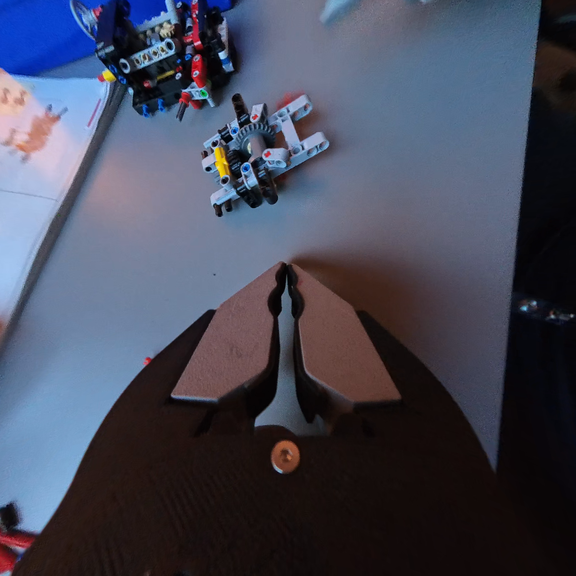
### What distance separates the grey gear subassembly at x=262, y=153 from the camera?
6 in

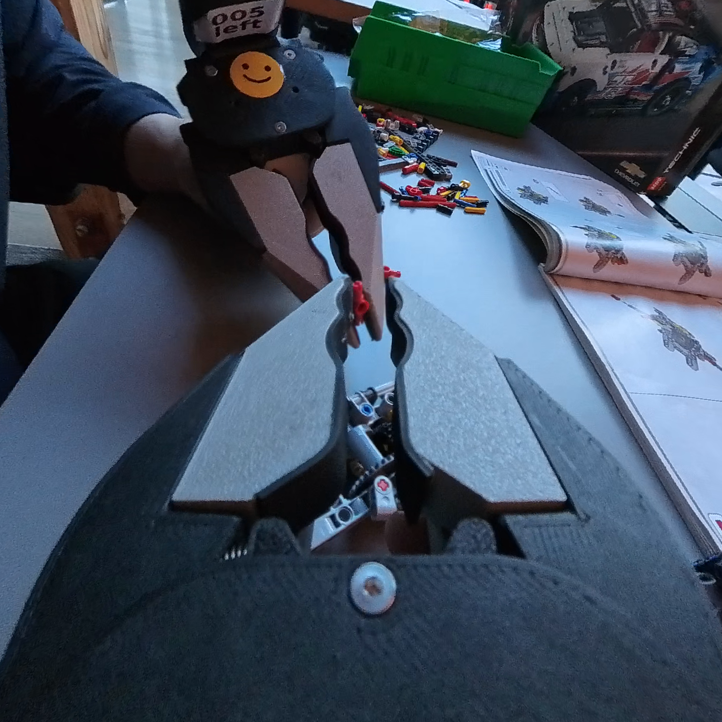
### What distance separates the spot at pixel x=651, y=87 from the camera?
19 in

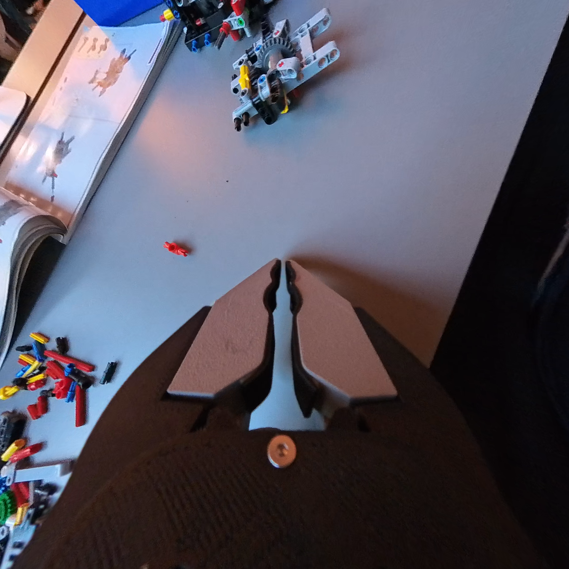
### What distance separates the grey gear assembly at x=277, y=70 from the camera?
7 in

